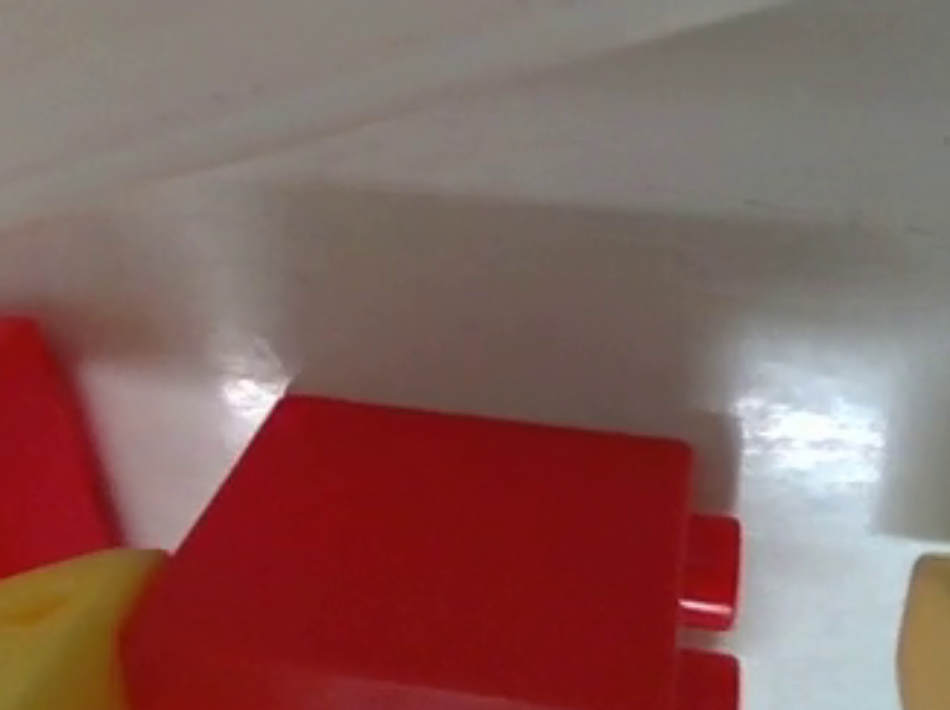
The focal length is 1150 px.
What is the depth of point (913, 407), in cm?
9.6
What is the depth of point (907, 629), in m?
0.093
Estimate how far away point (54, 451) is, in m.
0.104
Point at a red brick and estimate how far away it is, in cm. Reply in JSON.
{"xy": [419, 638], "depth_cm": 7.8}
